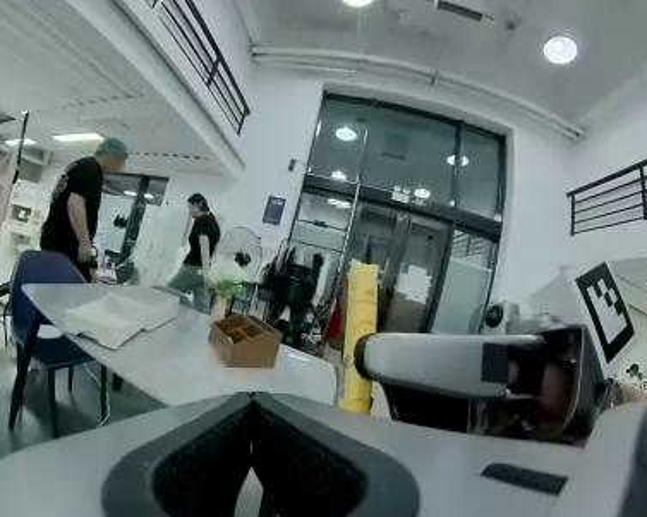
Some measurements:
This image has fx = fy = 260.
1. Quick one: depth of point (253, 234)? Give it in feet. Round it.
13 feet.
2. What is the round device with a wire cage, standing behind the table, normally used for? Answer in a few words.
Blowing air to cool people
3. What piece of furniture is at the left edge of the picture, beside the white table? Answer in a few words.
A blue chair
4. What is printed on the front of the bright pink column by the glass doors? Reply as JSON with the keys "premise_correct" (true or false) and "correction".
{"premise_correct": false, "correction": "The column by the glass doors is yellow, not pink."}
